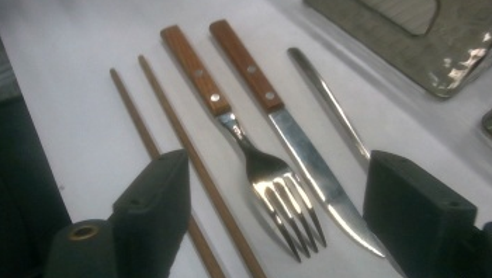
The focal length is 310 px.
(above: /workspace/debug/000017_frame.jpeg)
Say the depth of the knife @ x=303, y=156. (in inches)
about 7.4 inches
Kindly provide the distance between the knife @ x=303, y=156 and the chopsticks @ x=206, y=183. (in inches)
about 2.4 inches
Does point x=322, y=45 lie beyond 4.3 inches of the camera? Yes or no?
yes
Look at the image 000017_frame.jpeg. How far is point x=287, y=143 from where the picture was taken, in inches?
about 7.6 inches
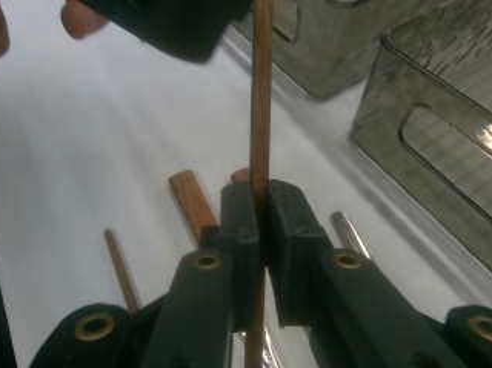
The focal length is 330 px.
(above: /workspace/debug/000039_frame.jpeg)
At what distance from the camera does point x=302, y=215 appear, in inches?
about 3.3 inches
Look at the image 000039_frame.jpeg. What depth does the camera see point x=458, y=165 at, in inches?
about 8.8 inches
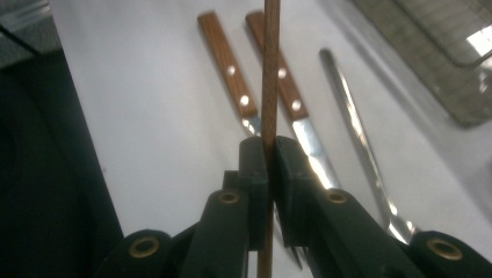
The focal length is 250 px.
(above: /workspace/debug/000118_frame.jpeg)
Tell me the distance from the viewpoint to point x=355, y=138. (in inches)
about 7.0 inches
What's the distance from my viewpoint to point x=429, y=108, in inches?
about 7.1 inches
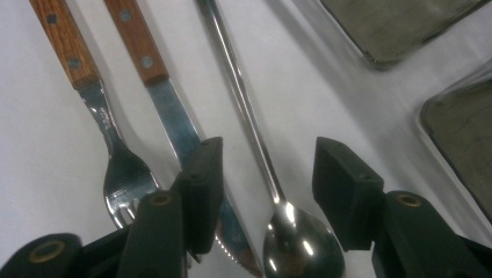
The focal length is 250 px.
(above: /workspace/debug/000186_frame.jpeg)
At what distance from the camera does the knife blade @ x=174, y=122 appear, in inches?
about 5.0 inches
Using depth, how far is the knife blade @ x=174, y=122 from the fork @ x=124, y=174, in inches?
about 1.3 inches
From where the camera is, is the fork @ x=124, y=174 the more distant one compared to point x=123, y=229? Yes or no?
yes
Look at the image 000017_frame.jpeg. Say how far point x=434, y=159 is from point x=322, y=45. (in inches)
about 4.6 inches
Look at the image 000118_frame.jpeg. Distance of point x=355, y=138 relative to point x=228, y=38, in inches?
about 5.0 inches
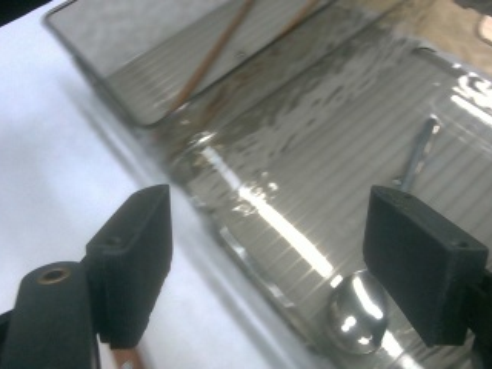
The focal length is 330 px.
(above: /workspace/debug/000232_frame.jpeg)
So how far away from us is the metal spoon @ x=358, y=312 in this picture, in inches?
about 7.9 inches
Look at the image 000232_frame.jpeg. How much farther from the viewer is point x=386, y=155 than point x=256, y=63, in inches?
about 1.7 inches
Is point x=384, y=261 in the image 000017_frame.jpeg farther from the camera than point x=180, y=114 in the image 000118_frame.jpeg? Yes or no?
no
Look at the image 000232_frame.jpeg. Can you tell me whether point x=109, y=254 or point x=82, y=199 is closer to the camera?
point x=109, y=254
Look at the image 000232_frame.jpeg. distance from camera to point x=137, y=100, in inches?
about 11.9 inches
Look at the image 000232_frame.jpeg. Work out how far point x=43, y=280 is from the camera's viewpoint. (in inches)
about 2.5 inches
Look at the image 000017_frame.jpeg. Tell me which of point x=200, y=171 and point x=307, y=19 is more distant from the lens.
point x=307, y=19
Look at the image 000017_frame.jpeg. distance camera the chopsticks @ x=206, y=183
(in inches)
about 7.2 inches
